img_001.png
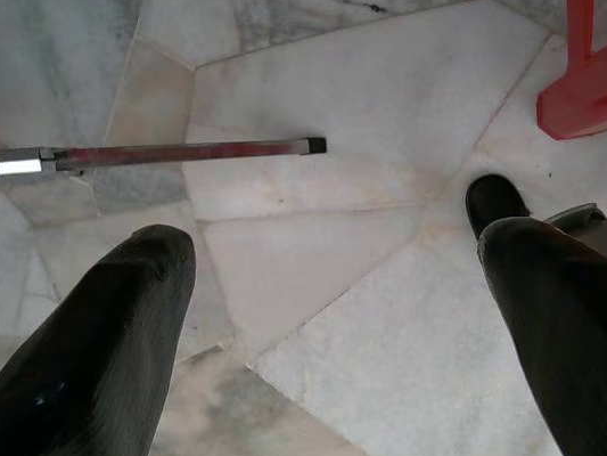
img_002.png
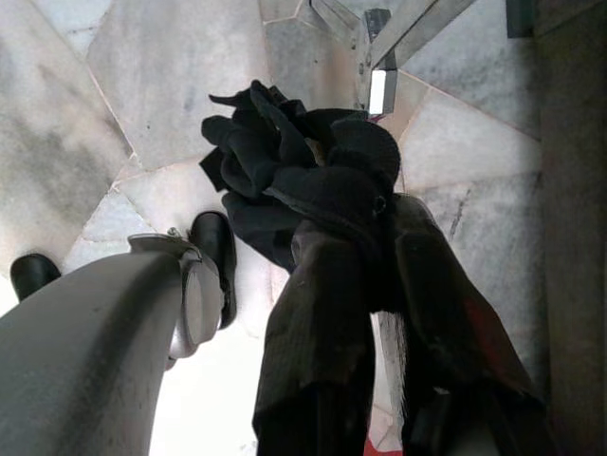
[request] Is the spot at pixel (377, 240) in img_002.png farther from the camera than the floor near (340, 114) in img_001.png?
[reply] nope
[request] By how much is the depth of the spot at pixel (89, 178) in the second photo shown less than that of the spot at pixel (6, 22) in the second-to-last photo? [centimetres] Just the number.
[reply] 15.9
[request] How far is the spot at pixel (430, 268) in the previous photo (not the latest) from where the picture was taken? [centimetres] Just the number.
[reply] 65.5
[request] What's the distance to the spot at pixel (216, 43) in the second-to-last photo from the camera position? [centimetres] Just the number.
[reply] 68.4
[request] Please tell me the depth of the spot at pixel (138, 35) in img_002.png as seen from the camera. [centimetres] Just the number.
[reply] 60.9
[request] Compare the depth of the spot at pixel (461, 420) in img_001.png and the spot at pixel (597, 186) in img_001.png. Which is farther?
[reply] spot at pixel (461, 420) in img_001.png
